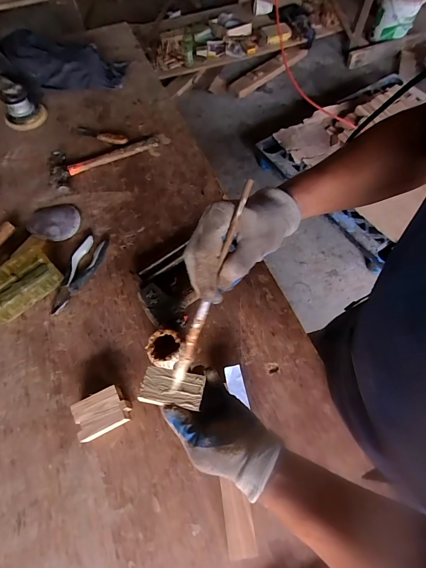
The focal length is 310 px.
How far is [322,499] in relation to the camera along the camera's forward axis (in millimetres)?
328

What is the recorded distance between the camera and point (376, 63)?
2.086 m

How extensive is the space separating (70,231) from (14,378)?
1.122ft

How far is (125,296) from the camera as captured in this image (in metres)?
0.685

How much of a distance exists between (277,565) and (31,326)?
1.997 feet

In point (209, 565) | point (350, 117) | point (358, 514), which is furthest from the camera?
point (350, 117)

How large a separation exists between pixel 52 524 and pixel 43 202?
0.677 m

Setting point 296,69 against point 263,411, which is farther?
point 296,69

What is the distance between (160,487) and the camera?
535 mm

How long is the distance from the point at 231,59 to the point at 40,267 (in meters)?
1.973

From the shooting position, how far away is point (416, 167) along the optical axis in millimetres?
387

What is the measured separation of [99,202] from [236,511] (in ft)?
2.355

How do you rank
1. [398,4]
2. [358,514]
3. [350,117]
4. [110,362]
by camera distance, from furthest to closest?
[398,4] → [350,117] → [110,362] → [358,514]

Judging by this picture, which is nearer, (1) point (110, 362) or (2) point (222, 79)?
(1) point (110, 362)

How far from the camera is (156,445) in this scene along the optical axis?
57.1 cm

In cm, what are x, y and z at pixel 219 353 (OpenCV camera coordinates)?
(1.3, 13.9, 63.0)

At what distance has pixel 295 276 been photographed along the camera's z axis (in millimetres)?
1538

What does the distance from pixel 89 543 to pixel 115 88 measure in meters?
1.124

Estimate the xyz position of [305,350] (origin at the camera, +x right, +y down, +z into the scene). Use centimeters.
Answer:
(18.5, 13.3, 62.9)

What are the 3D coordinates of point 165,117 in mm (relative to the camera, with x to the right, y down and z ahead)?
(-139, -486, 918)

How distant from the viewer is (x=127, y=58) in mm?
1040

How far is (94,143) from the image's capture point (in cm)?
87.8

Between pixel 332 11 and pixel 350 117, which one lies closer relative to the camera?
pixel 350 117
